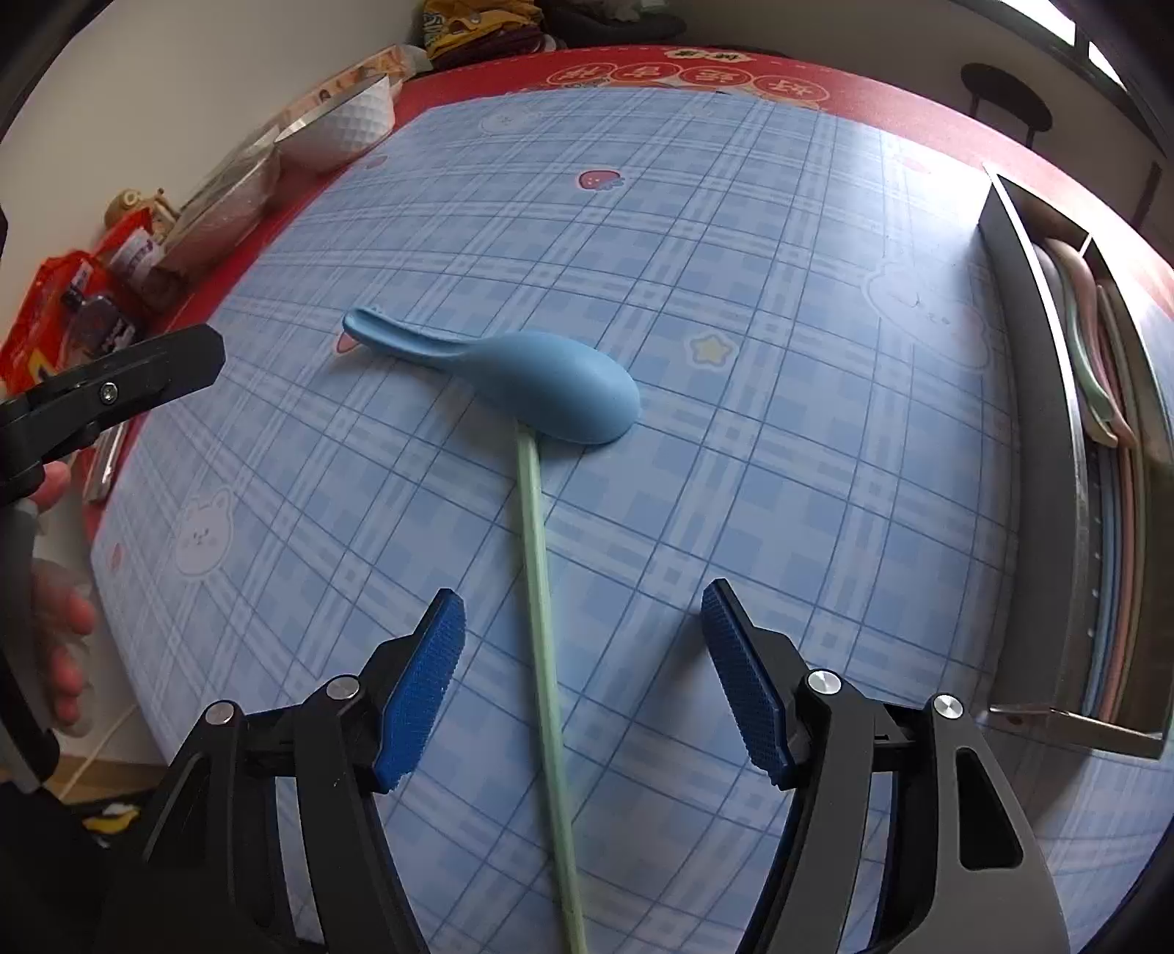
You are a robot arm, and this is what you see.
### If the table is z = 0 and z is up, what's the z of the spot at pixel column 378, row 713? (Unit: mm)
approximately 62 mm

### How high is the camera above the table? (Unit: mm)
approximately 130 mm

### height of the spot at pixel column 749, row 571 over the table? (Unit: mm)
approximately 0 mm

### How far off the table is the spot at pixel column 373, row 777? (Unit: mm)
approximately 68 mm

